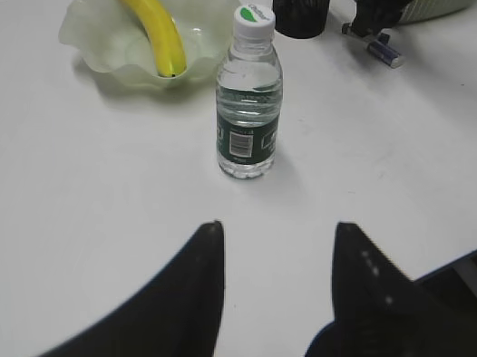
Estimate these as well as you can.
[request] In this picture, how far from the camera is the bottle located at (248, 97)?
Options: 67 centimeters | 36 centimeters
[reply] 36 centimeters
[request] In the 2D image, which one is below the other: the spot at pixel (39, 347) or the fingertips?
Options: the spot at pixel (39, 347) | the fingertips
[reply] the spot at pixel (39, 347)
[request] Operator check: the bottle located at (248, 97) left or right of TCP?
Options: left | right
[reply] left
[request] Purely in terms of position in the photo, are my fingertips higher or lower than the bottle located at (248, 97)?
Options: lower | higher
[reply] lower
